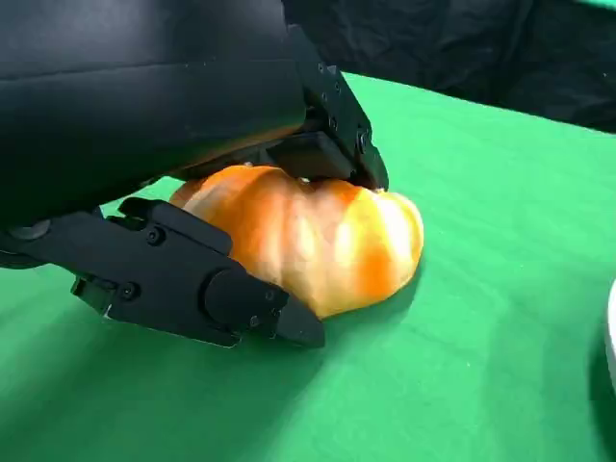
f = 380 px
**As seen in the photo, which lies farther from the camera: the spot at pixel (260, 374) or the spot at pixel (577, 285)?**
The spot at pixel (577, 285)

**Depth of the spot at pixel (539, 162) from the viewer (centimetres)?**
27.5 centimetres

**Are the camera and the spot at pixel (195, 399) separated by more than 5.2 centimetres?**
Yes

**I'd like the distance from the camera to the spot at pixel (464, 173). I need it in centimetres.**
25.7 centimetres

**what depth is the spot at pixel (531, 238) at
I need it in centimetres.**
19.9 centimetres

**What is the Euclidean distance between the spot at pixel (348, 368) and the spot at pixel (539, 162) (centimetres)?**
23.1 centimetres

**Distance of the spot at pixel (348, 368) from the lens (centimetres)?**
13.4 centimetres

